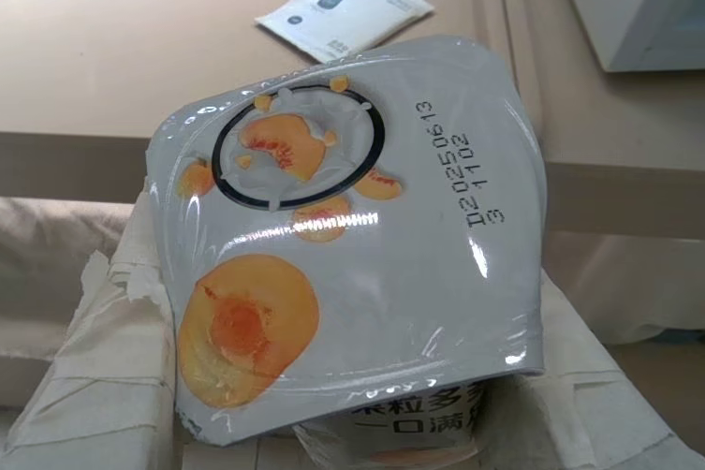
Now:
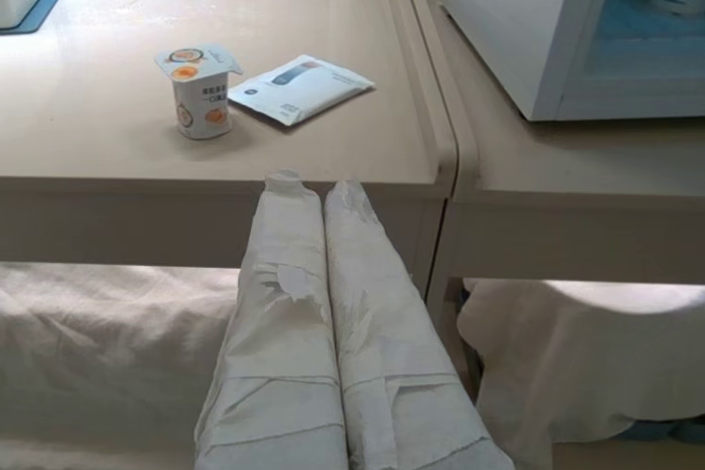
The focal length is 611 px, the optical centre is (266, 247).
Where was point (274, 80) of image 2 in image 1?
[321, 2]
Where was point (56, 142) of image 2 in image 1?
[88, 88]
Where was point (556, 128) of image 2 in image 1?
[635, 77]
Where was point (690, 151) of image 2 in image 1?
out of view
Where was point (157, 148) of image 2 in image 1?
[194, 97]
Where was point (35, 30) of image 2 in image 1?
out of view
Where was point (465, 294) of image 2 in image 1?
hidden
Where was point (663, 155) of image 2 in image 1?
out of view
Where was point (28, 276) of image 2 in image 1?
hidden
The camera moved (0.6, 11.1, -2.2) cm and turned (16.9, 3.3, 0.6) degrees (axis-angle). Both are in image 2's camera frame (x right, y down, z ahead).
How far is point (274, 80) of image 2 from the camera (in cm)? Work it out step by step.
Same point in image 1: (321, 2)
Lens distortion: small
Corrected for the turn = (321, 2) rotated by (-16.9, -3.3, -0.6) degrees = (281, 194)
Disparity in y = 194 - 80 = 114 px
Pixels from centre = 194 - 247 = -53 px
Depth = (focal length * move down - pixels from centre * move ahead) / disparity = (611 * 11.1 - (-53) * (-2.2)) / 114 = (6782.1 - 116.6) / 114 = 6665.5 / 114 = 58.5 cm
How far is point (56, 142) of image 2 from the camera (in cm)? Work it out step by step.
Same point in image 1: (88, 88)
Lens distortion: small
Corrected for the turn = (88, 88) rotated by (-16.9, -3.3, -0.6) degrees = (55, 273)
Disparity in y = 273 - 142 = 131 px
Pixels from centre = 273 - 247 = 26 px
Depth = (focal length * move down - pixels from centre * move ahead) / disparity = (611 * 11.1 - 26 * (-2.2)) / 131 = (6782.1 - (-57.2)) / 131 = 6839.3 / 131 = 52.2 cm
